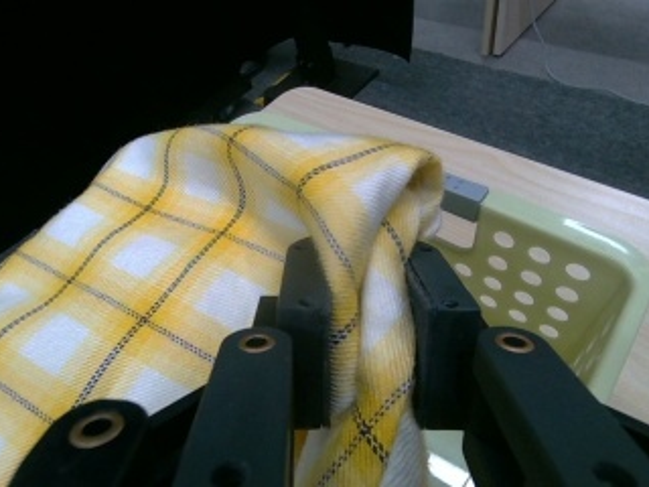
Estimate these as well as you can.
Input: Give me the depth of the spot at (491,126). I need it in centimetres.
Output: 127.3 cm
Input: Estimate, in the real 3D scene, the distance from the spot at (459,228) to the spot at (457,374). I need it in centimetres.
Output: 16.6 cm
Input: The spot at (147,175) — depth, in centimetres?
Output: 16.2 cm
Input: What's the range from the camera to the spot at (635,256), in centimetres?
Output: 15.5 cm
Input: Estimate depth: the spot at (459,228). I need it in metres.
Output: 0.233 m
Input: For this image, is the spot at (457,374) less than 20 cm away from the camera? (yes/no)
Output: yes
